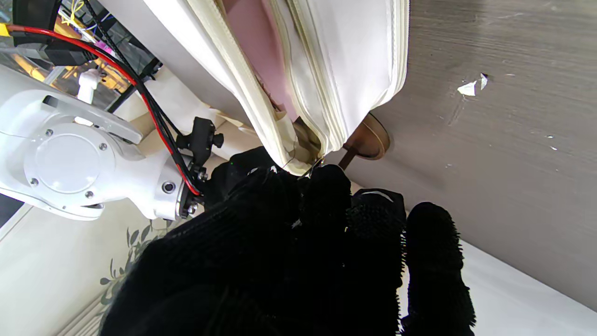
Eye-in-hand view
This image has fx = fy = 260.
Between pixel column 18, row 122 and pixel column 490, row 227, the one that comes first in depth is pixel column 18, row 122.
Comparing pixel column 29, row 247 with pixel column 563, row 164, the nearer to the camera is pixel column 563, row 164.
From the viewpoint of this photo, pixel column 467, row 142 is 9.7 in away.
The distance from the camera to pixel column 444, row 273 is 3.7 in.
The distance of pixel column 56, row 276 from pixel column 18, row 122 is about 32.3 in.
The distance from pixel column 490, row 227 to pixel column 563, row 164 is 8.0 in.
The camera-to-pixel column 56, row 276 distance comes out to 30.3 in.
